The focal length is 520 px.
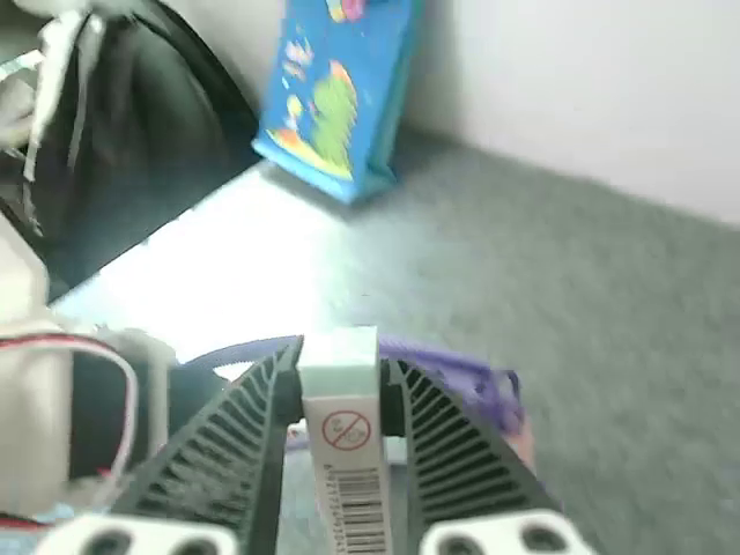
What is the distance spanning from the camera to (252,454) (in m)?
0.093

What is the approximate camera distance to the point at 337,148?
1.888 ft

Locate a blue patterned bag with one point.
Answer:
(341,94)

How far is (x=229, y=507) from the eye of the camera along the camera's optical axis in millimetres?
81

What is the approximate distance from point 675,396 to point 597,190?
9.10 inches

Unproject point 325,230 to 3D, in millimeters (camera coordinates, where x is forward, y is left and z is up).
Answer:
(567, 61, 52)

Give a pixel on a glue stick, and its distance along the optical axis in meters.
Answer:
[341, 434], 0.123 meters

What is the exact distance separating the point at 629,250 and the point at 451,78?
26.9cm

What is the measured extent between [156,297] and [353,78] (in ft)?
1.026

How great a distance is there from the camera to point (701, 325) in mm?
391

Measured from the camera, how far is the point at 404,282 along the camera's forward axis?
487mm

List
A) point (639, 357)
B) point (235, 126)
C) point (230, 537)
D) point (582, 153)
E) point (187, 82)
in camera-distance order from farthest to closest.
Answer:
point (235, 126) > point (187, 82) > point (582, 153) > point (639, 357) > point (230, 537)

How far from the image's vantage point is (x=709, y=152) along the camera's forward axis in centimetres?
43.3

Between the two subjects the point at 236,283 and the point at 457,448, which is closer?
the point at 457,448

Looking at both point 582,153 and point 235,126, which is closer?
point 582,153

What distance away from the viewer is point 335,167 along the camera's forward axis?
57.7 centimetres

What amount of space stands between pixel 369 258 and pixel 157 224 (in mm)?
509

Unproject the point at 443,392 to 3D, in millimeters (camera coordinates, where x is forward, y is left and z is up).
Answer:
(112, -13, -24)

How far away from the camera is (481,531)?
7.4cm
